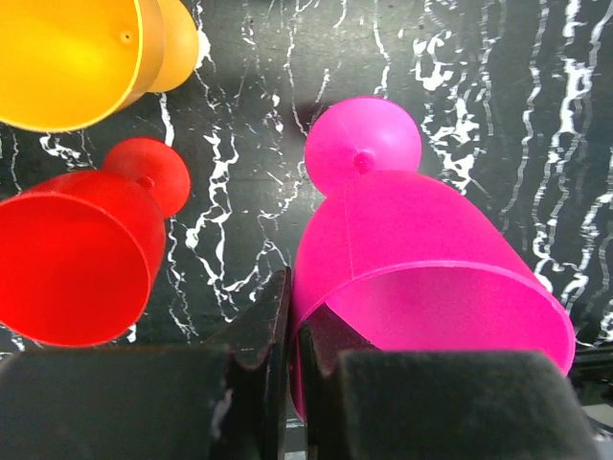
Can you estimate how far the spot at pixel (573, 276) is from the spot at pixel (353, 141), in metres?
0.342 m

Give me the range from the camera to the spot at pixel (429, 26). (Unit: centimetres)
29.6 cm

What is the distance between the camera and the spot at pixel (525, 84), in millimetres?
321 mm

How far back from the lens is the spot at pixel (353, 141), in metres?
0.227 m

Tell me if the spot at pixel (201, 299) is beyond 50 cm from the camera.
no

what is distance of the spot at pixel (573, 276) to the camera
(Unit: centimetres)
41.0 cm

